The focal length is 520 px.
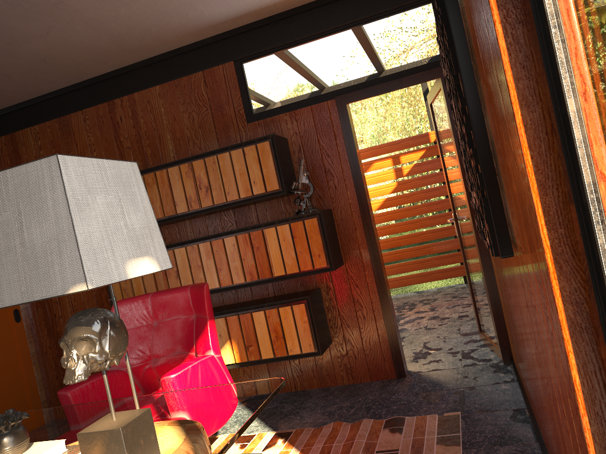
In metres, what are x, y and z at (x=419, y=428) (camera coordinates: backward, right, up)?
(-2.66, 0.59, -1.02)

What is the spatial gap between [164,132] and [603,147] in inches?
137

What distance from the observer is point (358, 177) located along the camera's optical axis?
3490 millimetres

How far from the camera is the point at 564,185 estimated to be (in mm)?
1008

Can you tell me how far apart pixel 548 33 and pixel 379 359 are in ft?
9.44

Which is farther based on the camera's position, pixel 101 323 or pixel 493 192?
pixel 493 192

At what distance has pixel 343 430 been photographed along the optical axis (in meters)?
2.81

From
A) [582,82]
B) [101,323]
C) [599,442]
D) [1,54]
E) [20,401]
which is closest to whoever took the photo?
[582,82]

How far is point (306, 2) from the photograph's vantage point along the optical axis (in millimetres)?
3487

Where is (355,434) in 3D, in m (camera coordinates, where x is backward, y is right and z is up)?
(-2.73, 0.27, -1.08)

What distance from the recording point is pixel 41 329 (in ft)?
14.1

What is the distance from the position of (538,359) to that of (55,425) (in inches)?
64.0

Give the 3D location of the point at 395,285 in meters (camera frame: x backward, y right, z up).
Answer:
(-6.71, 1.18, -0.75)

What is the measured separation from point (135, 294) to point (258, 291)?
85 centimetres

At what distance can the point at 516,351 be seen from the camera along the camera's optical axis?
276cm

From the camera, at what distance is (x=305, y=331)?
10.9 feet

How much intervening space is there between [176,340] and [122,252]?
1.70 meters

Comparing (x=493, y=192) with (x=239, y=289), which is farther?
(x=239, y=289)

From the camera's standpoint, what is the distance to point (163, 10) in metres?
3.15

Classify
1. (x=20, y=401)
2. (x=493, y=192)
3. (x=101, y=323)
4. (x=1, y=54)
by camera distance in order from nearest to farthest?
1. (x=101, y=323)
2. (x=493, y=192)
3. (x=1, y=54)
4. (x=20, y=401)

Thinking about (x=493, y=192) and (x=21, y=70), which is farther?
(x=21, y=70)

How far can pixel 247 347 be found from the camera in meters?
3.45

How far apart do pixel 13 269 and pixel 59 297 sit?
348cm
